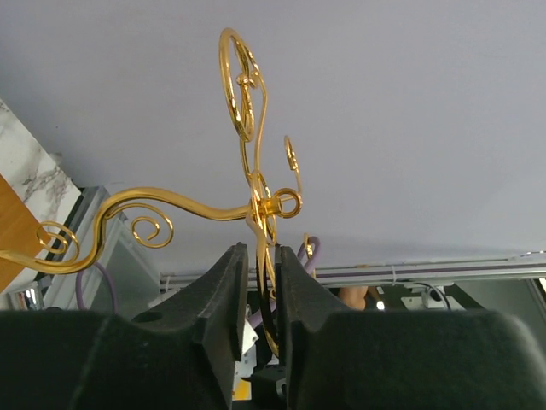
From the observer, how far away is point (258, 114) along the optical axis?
17.46 inches

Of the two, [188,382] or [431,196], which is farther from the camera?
[431,196]

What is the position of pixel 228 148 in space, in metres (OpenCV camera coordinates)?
(-0.070, -0.089, 0.492)

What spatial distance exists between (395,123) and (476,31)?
0.131 metres

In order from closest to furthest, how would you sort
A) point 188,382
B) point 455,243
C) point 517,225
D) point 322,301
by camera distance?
point 188,382 < point 322,301 < point 517,225 < point 455,243

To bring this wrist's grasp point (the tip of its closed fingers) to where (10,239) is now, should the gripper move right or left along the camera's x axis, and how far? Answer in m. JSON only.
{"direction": "left", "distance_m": 0.287}

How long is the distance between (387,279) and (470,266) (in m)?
0.171

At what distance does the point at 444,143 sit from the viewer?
465 mm

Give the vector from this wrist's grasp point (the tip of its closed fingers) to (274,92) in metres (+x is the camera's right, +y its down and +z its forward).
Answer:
(0.005, -0.165, 0.270)

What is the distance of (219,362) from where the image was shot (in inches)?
3.34

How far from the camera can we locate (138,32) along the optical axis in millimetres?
369

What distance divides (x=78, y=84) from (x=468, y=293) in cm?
90.1

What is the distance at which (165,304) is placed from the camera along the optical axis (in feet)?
0.265

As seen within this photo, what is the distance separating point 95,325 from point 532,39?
0.470 meters

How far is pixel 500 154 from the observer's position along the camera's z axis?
47.4 centimetres

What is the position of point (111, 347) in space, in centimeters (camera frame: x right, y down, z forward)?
(-1.8, 1.5, 3.7)

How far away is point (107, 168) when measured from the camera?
0.534 m

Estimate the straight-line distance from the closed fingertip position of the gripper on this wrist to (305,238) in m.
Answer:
0.490

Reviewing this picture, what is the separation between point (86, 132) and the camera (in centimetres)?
47.9

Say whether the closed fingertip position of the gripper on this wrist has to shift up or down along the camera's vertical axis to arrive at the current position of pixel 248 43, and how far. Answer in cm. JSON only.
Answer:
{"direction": "up", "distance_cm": 20.4}

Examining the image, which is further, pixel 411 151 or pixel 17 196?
pixel 411 151

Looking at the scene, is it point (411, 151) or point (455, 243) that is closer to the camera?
point (411, 151)

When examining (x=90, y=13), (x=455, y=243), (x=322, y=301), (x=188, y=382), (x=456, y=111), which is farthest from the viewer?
(x=455, y=243)

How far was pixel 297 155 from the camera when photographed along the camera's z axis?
0.495 m

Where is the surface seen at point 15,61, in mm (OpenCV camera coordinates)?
(-311, -177, 395)

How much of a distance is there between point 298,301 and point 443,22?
1.239 ft

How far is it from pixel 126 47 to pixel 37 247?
26.1cm
